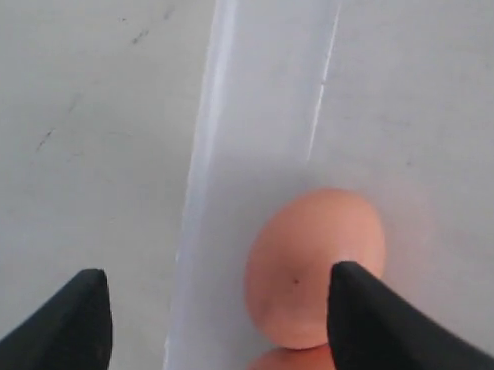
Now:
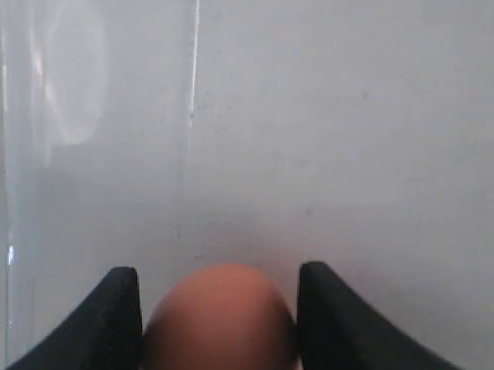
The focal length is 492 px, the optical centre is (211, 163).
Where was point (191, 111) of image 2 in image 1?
[304, 84]
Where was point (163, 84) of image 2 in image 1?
[280, 62]
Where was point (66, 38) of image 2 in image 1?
[194, 24]
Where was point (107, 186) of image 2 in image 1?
[219, 146]
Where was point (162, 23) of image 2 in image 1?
[285, 13]
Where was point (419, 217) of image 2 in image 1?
out of view
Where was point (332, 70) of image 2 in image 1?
[432, 51]
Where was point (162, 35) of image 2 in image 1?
[284, 23]
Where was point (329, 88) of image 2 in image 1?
[428, 65]
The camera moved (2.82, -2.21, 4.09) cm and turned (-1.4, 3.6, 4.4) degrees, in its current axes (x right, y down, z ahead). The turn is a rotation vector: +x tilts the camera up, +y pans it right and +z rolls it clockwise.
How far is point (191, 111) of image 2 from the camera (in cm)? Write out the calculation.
In image 1: (304, 84)
Lens distortion: small
Corrected for the turn = (304, 84) rotated by (1.4, -3.6, -4.4) degrees = (266, 67)
Shift in x = 266 - 191 = 75 px
Pixels from centre = 266 - 211 = 55 px
Depth = (focal length * move right - pixels from centre * move ahead) / shift = (492 * 2.82 - 55 * 4.09) / 75 = (1387.44 - 224.95) / 75 = 1162.49 / 75 = 15.5 cm
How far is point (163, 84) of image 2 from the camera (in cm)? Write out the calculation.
In image 1: (280, 62)
Lens distortion: small
Corrected for the turn = (280, 62) rotated by (1.4, -3.6, -4.4) degrees = (241, 46)
Shift in x = 241 - 163 = 78 px
Pixels from centre = 241 - 211 = 30 px
Depth = (focal length * move right - pixels from centre * move ahead) / shift = (492 * 2.82 - 30 * 4.09) / 78 = (1387.44 - 122.7) / 78 = 1264.74 / 78 = 16.2 cm
